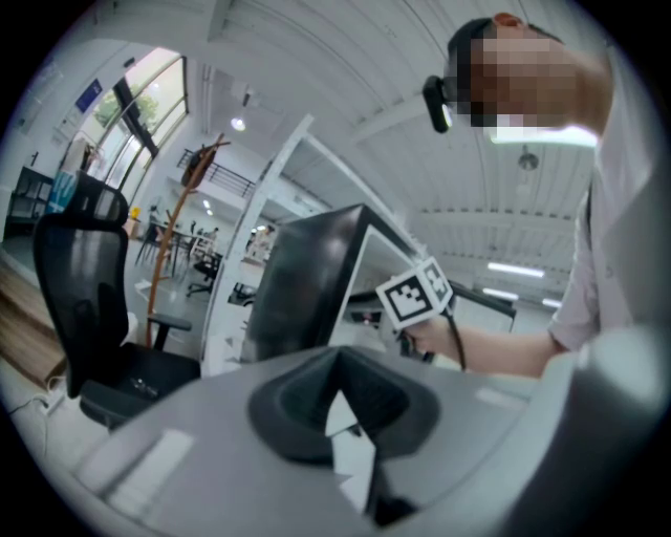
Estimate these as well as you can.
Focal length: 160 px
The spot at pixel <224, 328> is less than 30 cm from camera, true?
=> No.
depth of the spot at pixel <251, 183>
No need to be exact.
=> Approximately 462 cm.
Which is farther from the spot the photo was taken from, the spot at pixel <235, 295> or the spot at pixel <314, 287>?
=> I'd go with the spot at pixel <235, 295>.
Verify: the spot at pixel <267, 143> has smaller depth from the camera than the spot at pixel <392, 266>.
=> No.
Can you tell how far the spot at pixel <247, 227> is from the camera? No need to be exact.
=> About 63 cm.
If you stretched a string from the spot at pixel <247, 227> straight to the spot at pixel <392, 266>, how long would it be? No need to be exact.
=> It comes to 61 cm.
